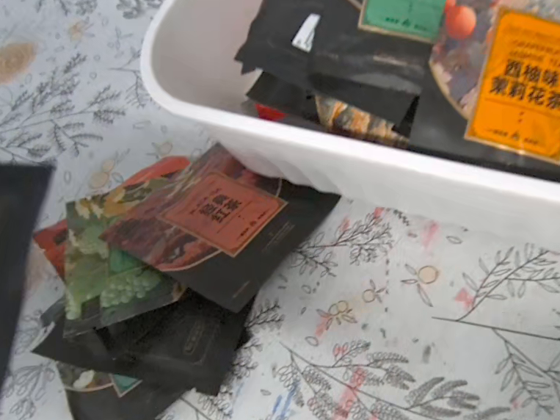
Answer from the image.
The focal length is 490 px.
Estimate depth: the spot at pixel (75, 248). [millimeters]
269 mm
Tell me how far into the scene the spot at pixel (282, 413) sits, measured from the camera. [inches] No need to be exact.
8 in
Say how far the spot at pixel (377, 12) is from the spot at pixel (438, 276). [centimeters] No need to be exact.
11 cm
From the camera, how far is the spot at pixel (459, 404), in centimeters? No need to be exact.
18 cm
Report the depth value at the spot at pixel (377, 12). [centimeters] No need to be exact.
21 cm
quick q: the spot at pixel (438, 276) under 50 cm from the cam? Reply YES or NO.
YES
